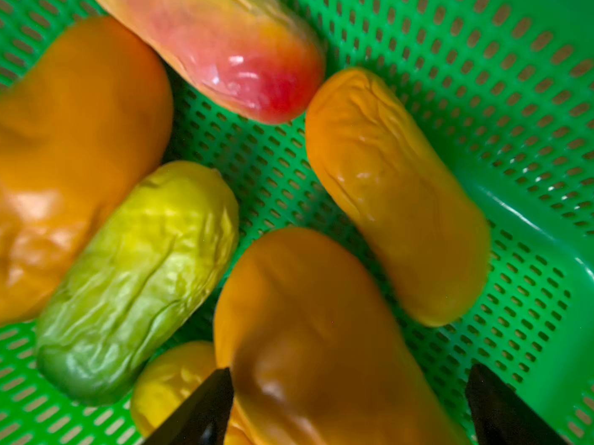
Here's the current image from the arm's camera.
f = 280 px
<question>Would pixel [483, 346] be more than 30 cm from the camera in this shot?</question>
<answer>no</answer>
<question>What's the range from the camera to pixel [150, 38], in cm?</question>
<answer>about 13.4 cm</answer>
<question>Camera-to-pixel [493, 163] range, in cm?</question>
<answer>about 13.3 cm</answer>
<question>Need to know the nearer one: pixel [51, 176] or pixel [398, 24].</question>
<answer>pixel [398, 24]</answer>
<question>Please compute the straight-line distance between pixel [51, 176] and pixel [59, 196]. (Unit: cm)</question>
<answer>about 0.8 cm</answer>
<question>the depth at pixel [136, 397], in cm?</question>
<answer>about 14.1 cm</answer>
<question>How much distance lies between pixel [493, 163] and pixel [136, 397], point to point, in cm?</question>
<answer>about 20.2 cm</answer>
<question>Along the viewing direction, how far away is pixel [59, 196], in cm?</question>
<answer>about 13.2 cm</answer>
